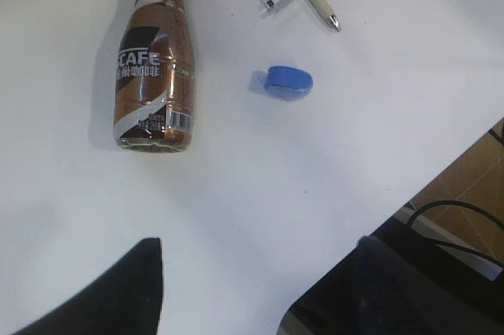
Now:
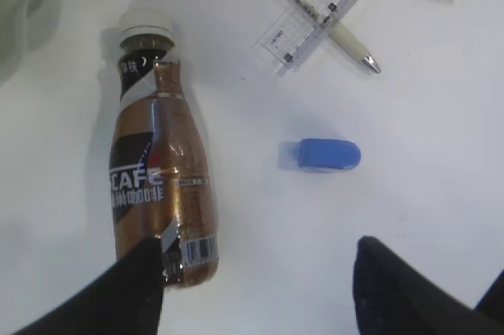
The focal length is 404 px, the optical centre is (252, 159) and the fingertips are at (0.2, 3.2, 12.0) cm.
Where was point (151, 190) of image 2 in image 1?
[150, 68]
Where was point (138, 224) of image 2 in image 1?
[136, 90]
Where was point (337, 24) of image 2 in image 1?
out of view
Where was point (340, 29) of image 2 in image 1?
out of view
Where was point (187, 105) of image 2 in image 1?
[185, 19]
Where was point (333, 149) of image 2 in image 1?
[293, 75]
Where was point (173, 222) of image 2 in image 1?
[163, 94]
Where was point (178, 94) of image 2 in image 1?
[180, 8]
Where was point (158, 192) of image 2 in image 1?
[155, 70]
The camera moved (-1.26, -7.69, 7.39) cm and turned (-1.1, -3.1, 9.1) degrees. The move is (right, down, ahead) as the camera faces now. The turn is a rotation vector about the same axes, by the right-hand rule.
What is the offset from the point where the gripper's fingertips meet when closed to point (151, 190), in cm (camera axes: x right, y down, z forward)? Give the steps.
Match in image 1: (150, 68)
Lens distortion: small
Corrected for the turn = (150, 68) rotated by (1.1, 3.1, -9.1) degrees = (159, 77)
Disparity in y = 77 - 190 = -113 px
Pixels from centre = 77 - 159 = -82 px
Depth = (focal length · move down - pixels from centre · move ahead) / disparity = (404 · (-7.69) - (-82) · 7.39) / (-113) = (-3106.76 - (-605.98)) / (-113) = -2500.78 / (-113) = 22.1 cm
Right of the camera = (x - centre x) · depth / focal length = (151 - 252) · 22.1 / 404 = -5.5 cm
Down from the camera = (y - centre y) · depth / focal length = (190 - 159) · 22.1 / 404 = 1.7 cm
Offset = (right, down, depth) - fingertips = (-5.5, 1.7, 22.1) - (0.2, 3.2, 12.0) = (-5.7, -1.5, 10.1) cm
Between the fingers? no
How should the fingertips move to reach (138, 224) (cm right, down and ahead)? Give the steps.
Match in image 1: (136, 90)
Lens distortion: small
Corrected for the turn = (136, 90) rotated by (1.1, 3.1, -9.1) degrees = (149, 100)
Disparity in y = 100 - 224 = -124 px
Pixels from centre = 100 - 159 = -59 px
Depth = (focal length · move down - pixels from centre · move ahead) / disparity = (404 · (-7.69) - (-59) · 7.39) / (-124) = (-3106.76 - (-436.01)) / (-124) = -2670.75 / (-124) = 21.5 cm
Right of the camera = (x - centre x) · depth / focal length = (138 - 252) · 21.5 / 404 = -6.1 cm
Down from the camera = (y - centre y) · depth / focal length = (224 - 159) · 21.5 / 404 = 3.5 cm
Offset = (right, down, depth) - fingertips = (-6.1, 3.5, 21.5) - (0.2, 3.2, 12.0) = (-6.3, 0.3, 9.5) cm
Between the fingers? no
